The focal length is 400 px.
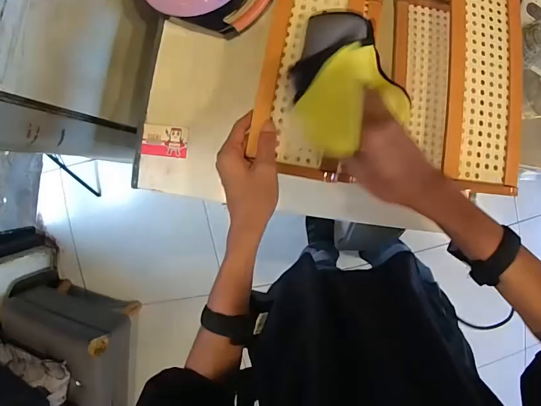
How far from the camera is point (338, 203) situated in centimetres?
65.2

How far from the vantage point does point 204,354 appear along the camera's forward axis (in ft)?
1.332

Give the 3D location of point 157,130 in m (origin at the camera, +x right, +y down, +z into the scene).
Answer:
(-0.183, -0.115, 0.622)

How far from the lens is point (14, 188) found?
1561 mm

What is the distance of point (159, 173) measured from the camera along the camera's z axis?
2.054ft

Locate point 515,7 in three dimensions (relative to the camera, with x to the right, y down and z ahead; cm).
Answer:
(32.4, -25.4, 40.9)

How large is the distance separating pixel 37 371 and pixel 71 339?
16.6 centimetres

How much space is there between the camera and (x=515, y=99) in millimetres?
419

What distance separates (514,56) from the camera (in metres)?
0.415

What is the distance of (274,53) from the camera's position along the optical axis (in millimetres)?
435

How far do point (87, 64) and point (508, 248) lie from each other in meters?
0.635

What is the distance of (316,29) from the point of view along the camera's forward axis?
0.415 m

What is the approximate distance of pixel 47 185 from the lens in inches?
60.75

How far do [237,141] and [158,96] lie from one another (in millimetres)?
257

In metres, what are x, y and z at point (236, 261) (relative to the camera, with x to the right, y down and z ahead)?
(-0.036, 0.062, 0.419)

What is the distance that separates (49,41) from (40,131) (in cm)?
12.3
